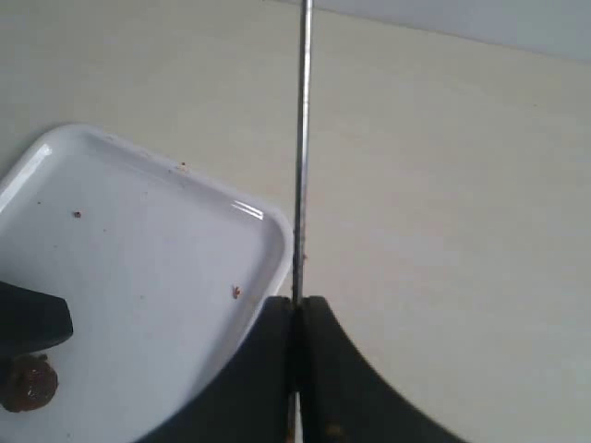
farther from camera: point [185, 64] or point [576, 233]?
[a] point [576, 233]
[b] point [185, 64]
-> b
Find the depth of point [64, 70].
[a] 344 mm
[b] 632 mm
-> a
i need the depth for point [273, 102]
[a] 318 mm
[b] 202 mm
-> a
what depth is point [478, 22] at
[a] 311 mm
[b] 172 mm
[c] 95 mm
[d] 564 mm
-> a
Could you check which is nearer to the camera, point [177, 420] or point [536, 89]?
[a] point [177, 420]
[b] point [536, 89]
-> a
What distance separates point [478, 22] from point [576, 233]?
[a] 284 mm
[b] 152 mm
-> b
